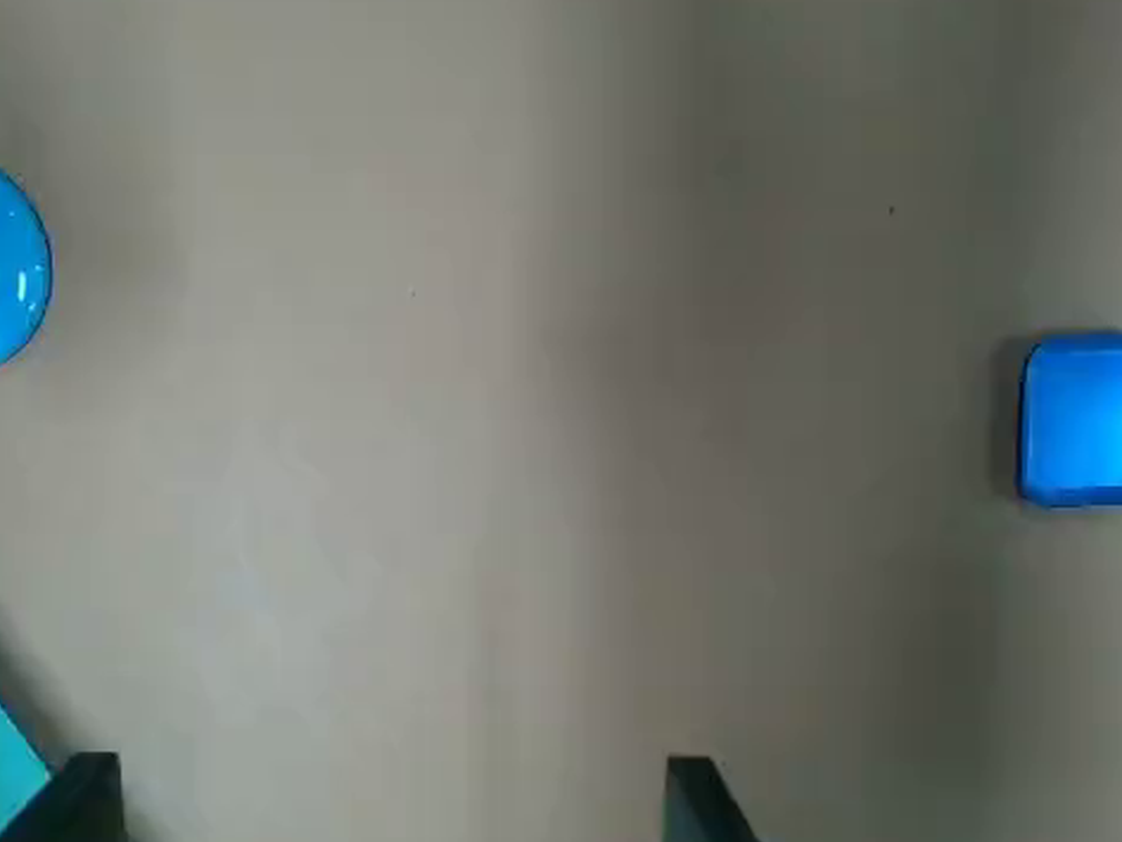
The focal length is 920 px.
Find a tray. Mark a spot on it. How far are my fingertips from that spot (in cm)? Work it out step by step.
Where the fingertips would meet: pixel (399, 769), depth ≈ 15.6 cm
Tray: pixel (1094, 423), depth ≈ 55.9 cm
Ahead = object depth − fingertip depth = 55.9 − 15.6 = 40.3 cm
Right of the fingertips ≈ 40.5 cm
Down from the fingertips ≈ -8.0 cm
Straight-line distance = √(ahead² + right² + down²) = √(40.3² + 40.5² + (-8.0)²) = 57.7 cm
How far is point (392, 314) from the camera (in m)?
0.58
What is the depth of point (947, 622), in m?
0.61
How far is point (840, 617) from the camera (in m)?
0.61
